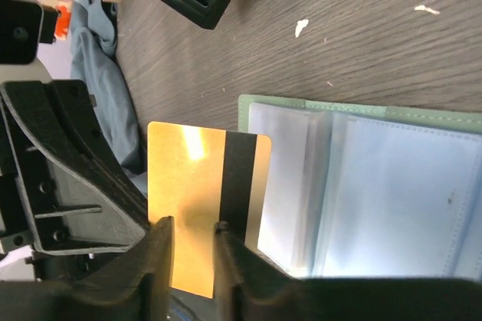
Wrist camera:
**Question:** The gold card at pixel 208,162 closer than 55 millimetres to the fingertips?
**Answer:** yep

